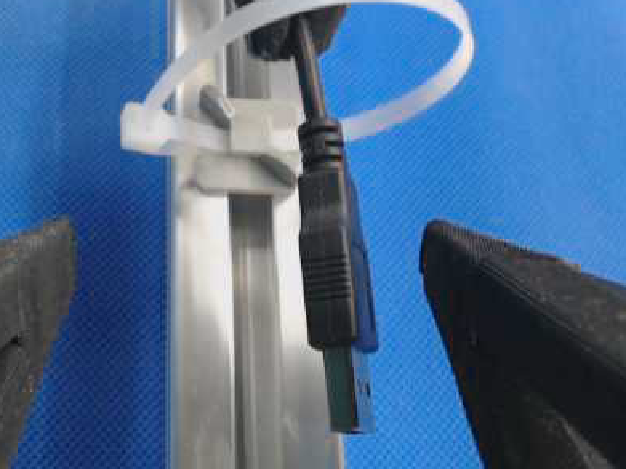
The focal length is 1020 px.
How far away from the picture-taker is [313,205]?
158 mm

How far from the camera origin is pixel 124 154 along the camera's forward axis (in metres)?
0.219

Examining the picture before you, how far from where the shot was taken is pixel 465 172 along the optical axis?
0.771 ft

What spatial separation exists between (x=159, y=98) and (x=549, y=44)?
0.122 m

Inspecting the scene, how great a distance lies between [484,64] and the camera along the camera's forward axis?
25.1cm

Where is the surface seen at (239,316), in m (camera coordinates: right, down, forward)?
(-0.013, 0.015, 0.186)

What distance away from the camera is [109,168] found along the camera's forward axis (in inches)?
8.53

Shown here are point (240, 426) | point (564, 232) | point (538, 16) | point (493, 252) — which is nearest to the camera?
point (493, 252)

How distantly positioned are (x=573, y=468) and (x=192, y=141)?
3.76 inches

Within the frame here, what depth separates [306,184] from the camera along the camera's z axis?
16.1 cm

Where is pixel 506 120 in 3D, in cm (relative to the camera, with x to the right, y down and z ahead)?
(4.6, -2.7, 24.4)

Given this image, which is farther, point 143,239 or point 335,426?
point 143,239

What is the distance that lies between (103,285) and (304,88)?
0.064 m

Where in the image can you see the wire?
[330,245]

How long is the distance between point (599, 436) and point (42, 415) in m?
0.124

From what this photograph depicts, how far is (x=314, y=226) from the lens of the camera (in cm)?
15.5

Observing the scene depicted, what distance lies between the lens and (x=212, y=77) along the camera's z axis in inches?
7.81

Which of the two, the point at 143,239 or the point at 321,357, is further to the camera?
the point at 143,239
